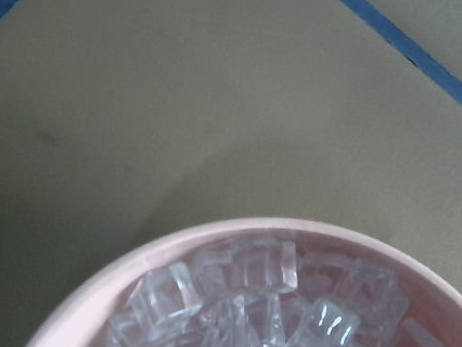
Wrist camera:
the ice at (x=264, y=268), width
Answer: about 1.1 inches
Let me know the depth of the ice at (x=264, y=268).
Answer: about 8.5 inches
